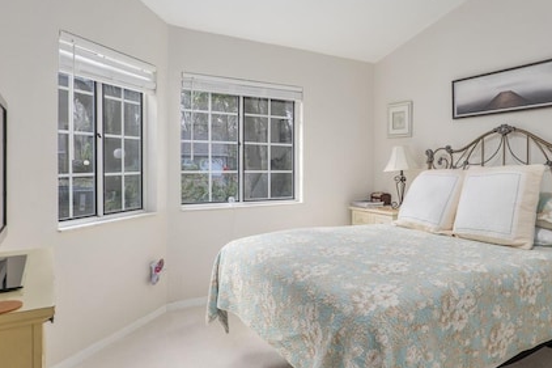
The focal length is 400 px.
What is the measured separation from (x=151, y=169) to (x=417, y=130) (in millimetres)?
2419

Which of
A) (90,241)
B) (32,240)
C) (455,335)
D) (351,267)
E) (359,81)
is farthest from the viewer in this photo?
(359,81)

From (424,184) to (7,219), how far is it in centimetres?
254

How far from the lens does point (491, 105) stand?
2.98m

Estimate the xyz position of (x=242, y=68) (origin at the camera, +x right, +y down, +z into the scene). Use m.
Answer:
(-0.28, -1.05, 3.66)

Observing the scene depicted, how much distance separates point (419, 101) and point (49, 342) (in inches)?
131

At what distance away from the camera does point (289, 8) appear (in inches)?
127

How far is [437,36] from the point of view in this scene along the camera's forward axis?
3462 mm

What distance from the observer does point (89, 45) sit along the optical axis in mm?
2633

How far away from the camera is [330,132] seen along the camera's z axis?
4073 millimetres

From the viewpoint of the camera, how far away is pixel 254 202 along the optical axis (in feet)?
12.7

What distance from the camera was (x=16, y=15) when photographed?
7.18ft

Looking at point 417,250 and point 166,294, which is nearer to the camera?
point 417,250

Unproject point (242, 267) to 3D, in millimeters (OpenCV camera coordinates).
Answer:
(-173, 466, 2328)

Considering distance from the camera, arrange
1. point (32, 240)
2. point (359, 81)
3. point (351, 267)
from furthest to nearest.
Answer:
point (359, 81) > point (32, 240) > point (351, 267)

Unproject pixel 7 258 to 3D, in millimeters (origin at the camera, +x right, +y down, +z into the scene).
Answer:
(-1053, 292, 1789)

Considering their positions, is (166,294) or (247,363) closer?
(247,363)

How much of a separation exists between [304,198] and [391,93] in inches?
56.6

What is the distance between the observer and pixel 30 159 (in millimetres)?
2310

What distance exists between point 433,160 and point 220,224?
2.02 metres

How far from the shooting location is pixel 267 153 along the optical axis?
3.95 meters

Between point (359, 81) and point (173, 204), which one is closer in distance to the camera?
point (173, 204)

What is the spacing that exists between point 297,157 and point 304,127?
0.31 meters
